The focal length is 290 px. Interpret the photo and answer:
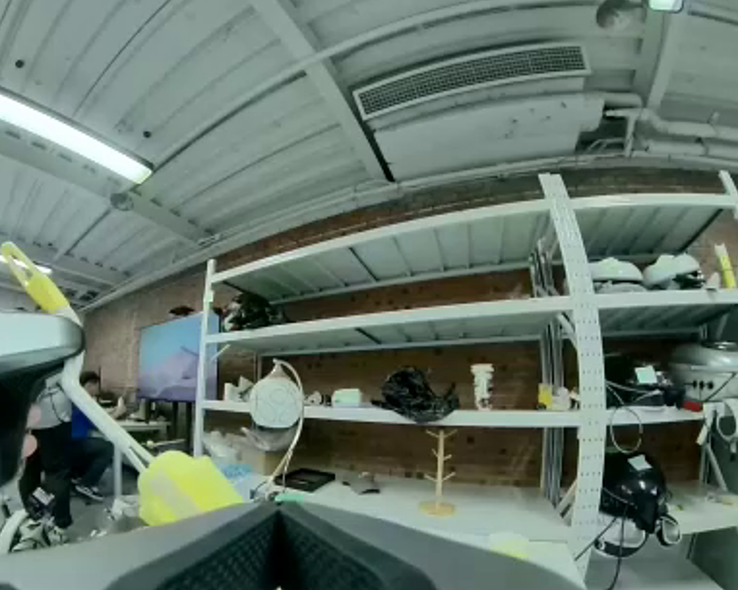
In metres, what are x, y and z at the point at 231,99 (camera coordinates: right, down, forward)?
(-0.818, -1.366, 1.720)

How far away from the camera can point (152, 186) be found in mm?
2266

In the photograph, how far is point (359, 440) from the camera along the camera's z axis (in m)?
1.83

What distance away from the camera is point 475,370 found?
1.26 m

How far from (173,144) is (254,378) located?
2.03 metres

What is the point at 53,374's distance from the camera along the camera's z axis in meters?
0.11

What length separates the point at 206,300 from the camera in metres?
1.80

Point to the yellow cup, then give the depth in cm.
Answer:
(179,484), 11.1 cm

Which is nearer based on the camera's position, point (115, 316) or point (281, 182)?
point (281, 182)

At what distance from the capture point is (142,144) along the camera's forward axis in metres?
1.81

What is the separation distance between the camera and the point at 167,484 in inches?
4.24

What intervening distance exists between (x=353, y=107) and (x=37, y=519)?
3.01 metres

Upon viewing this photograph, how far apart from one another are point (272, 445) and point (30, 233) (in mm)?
4059

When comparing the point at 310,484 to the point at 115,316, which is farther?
the point at 115,316

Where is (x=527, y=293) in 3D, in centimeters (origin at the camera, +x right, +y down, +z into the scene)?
(97.6, -4.0, 181.5)

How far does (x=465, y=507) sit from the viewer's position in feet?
3.66

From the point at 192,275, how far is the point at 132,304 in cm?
146.5
